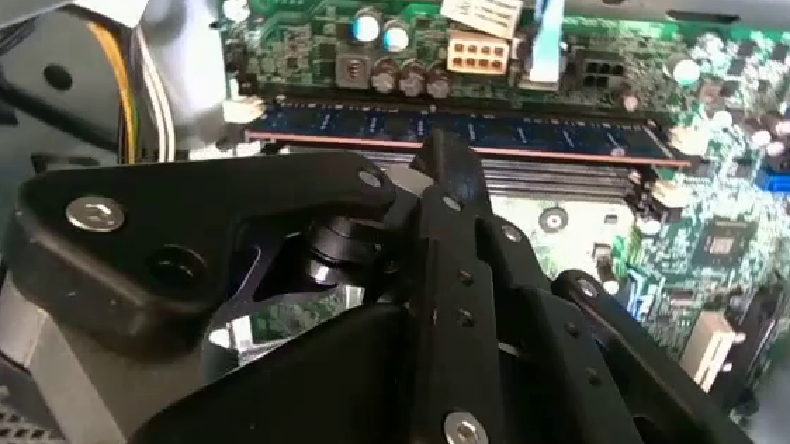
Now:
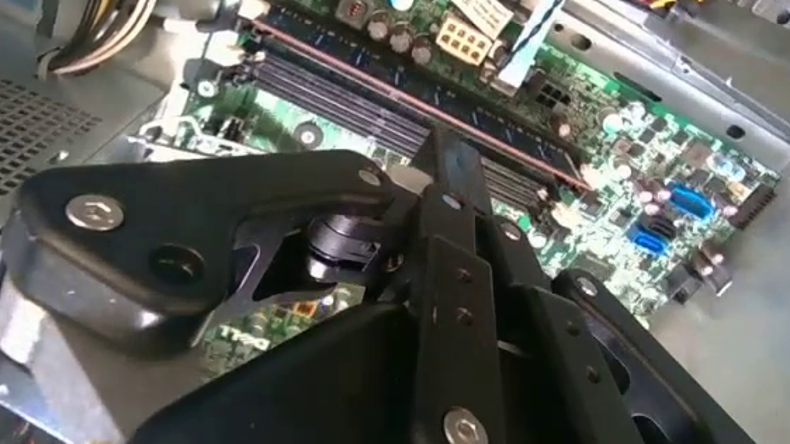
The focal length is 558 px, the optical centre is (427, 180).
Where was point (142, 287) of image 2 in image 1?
on the gripper
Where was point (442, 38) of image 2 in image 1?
[453, 62]
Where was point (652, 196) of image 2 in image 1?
[770, 132]
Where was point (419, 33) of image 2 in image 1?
[430, 64]
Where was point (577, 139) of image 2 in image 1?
[652, 103]
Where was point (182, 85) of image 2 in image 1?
hidden
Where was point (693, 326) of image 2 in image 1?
out of view
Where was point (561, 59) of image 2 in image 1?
[597, 26]
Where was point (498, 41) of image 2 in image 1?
[516, 38]
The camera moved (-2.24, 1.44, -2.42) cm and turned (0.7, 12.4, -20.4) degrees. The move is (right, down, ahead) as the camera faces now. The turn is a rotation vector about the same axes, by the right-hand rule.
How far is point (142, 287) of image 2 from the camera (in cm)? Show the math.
Same point in image 1: it moves with the camera, so can't triangulate
Depth: about 6.3 cm
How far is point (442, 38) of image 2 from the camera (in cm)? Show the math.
Same point in image 1: (453, 62)
Lens distortion: small
Without the rotation = (453, 62) rotated by (-0.7, -12.4, 20.4) degrees = (373, 63)
Disparity in x = 373 - 442 = -69 px
Pixels from centre = 373 - 427 = -54 px
Depth = (focal length * move right - pixels from centre * move ahead) / disparity = (558 * (-2.24) - (-54) * (-2.42)) / (-69) = (-1249.92 - 130.68) / (-69) = -1380.6 / (-69) = 20.0 cm
